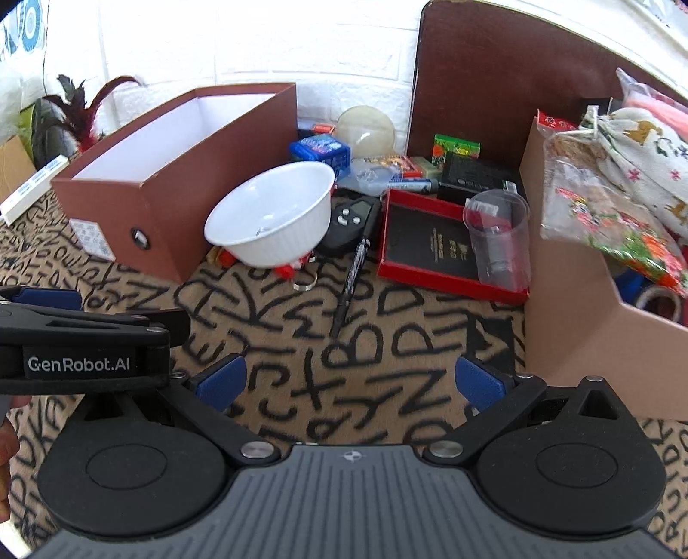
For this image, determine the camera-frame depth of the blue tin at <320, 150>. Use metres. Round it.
0.34
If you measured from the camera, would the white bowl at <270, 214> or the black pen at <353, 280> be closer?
black pen
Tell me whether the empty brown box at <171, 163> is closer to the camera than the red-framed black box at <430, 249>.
yep
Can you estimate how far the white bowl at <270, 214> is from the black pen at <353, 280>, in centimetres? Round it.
11
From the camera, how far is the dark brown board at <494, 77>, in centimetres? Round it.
31
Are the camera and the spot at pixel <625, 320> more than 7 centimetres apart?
yep
